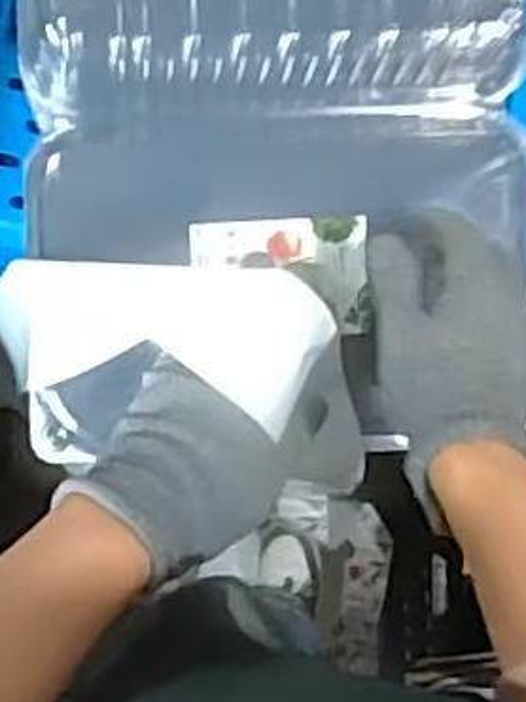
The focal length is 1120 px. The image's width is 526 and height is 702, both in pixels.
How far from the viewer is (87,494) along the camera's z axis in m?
0.473

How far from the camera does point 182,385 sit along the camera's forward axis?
1.693 feet

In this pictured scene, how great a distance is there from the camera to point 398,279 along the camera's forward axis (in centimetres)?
51.6

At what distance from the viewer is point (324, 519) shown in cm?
110.2

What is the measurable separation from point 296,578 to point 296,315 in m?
0.790

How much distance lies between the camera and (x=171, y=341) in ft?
1.726

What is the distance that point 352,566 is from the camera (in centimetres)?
128.1

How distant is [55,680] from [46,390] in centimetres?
18.6

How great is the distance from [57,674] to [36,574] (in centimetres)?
4.1

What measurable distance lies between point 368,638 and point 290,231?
31.98 inches

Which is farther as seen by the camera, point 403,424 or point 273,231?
point 273,231

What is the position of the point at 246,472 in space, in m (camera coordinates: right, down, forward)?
(-0.007, 0.054, 0.499)

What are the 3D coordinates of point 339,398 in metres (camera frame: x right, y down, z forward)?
(0.037, 0.023, 0.556)

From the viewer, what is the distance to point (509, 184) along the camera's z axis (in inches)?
23.36

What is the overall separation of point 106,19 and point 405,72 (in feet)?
0.509

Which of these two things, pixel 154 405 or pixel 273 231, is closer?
pixel 154 405

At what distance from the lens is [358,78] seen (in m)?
0.579

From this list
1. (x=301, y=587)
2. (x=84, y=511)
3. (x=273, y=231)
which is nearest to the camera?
(x=84, y=511)

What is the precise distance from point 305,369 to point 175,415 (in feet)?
0.209

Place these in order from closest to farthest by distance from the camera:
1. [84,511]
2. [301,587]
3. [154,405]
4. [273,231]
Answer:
1. [84,511]
2. [154,405]
3. [273,231]
4. [301,587]

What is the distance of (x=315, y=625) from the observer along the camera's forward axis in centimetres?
127.0

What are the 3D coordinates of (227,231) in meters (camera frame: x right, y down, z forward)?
(-0.018, -0.061, 0.572)

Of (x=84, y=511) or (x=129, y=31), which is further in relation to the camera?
(x=129, y=31)
